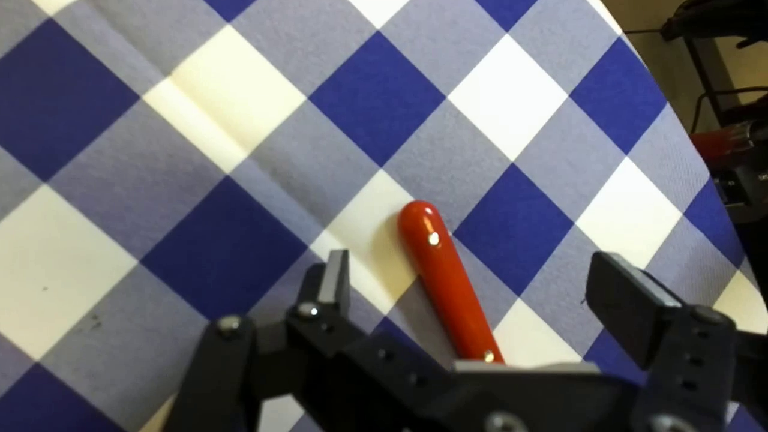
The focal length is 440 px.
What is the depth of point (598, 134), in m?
0.208
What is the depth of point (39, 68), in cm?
15.6
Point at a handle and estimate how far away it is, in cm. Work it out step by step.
Pixel: (425, 236)
Edges: (429, 296), (467, 277)
Size in pixels = √((467 − 429)² + (296 − 277)²) = 42 px
Physical size ≈ 1.7 cm
Distance from the camera = focal length × physical size / size in pixels = 440 × 1.7 / 42 = 17.8 cm
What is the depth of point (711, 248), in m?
0.217
